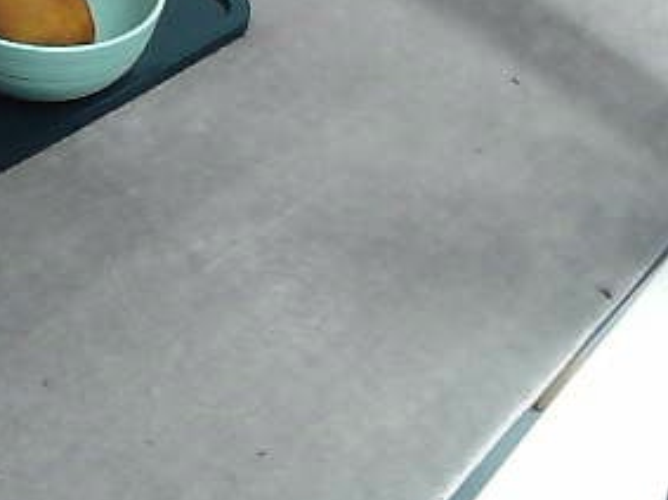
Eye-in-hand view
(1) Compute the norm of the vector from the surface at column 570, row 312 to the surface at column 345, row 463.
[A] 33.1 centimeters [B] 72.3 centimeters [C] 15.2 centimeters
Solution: C
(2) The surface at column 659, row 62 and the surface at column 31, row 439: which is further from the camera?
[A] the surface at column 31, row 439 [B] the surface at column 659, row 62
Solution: B
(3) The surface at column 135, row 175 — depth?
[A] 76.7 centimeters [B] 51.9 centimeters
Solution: B
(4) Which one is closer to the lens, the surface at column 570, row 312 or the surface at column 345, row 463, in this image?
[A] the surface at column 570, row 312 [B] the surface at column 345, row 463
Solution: B
